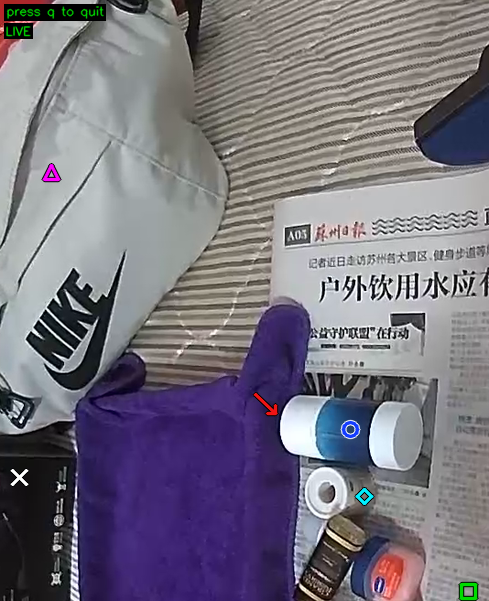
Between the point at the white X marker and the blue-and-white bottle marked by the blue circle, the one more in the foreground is the blue-and-white bottle marked by the blue circle.
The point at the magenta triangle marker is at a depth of 35.9cm.
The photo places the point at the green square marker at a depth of 24.7cm.
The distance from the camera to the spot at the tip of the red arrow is 33.4cm.
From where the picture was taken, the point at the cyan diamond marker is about 29.3cm away.
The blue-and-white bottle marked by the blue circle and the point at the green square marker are 10.8cm apart.
